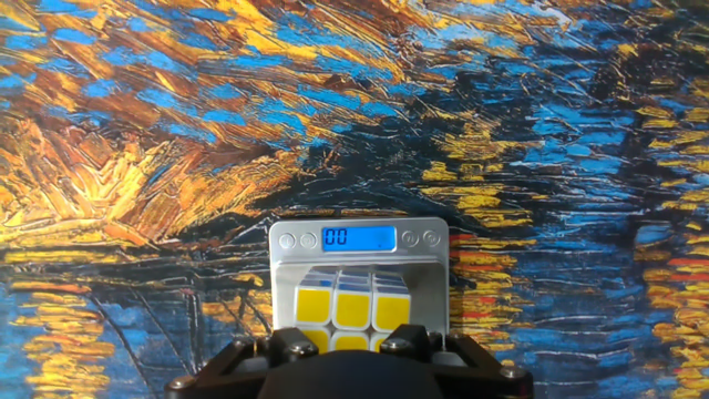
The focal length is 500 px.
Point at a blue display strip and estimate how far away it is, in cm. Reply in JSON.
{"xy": [358, 237], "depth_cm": 29.3}
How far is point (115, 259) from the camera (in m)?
0.307
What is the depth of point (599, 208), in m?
0.295
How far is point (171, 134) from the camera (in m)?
0.296
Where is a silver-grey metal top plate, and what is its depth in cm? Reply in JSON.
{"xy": [290, 257], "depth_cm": 29.4}
